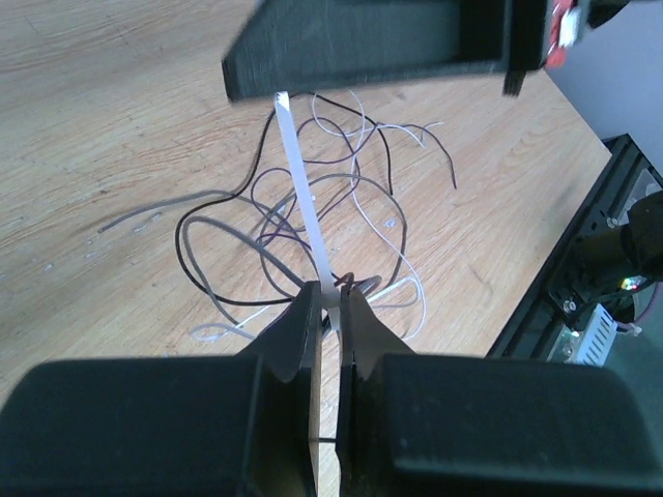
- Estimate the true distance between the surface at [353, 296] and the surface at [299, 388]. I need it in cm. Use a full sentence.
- The straight-line distance between the surface at [353, 296] and the surface at [299, 388] is 6.0 centimetres.
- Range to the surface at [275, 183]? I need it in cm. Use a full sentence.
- The z-distance from the camera to the surface at [275, 183] is 37.4 centimetres.
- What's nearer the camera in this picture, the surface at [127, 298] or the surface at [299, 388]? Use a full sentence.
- Of the surface at [127, 298] and the surface at [299, 388], the one in front from the camera's view is the surface at [299, 388].
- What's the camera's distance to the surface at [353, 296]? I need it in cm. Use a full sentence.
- In this image, the depth of the surface at [353, 296] is roughly 12.6 centimetres.
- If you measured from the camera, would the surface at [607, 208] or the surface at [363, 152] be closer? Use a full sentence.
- Of the surface at [607, 208] and the surface at [363, 152], the shallower in depth is the surface at [363, 152].
